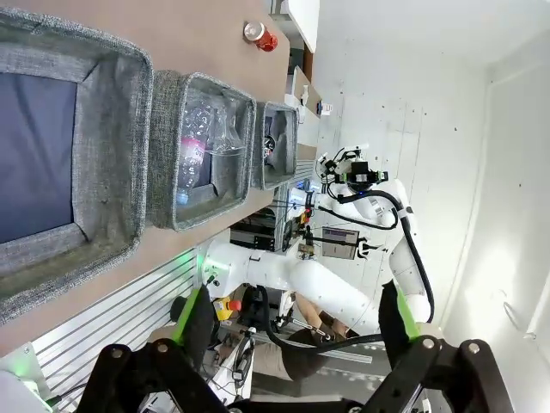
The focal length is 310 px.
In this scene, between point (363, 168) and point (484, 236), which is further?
point (484, 236)

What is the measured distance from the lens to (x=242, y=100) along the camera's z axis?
597 millimetres

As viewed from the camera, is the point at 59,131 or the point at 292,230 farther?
the point at 292,230

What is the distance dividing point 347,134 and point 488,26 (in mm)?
1998

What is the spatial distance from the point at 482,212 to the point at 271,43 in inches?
126.58

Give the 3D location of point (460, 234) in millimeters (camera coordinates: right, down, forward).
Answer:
(2162, 276, 3255)

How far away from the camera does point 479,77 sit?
293.4 cm

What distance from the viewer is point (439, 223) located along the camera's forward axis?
331.4cm

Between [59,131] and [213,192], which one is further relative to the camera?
[213,192]

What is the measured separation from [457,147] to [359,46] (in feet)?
5.417

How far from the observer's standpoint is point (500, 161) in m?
2.627

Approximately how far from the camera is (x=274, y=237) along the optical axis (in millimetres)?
2116

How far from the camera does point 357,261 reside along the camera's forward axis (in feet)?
11.952

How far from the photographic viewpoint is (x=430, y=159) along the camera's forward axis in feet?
10.649

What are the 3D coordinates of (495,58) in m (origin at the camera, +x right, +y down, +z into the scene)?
(2.382, -1.670, 2.514)

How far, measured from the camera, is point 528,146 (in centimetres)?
204.9

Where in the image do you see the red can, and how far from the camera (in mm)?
(259, 36), 653 mm

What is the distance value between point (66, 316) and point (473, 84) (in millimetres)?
4053
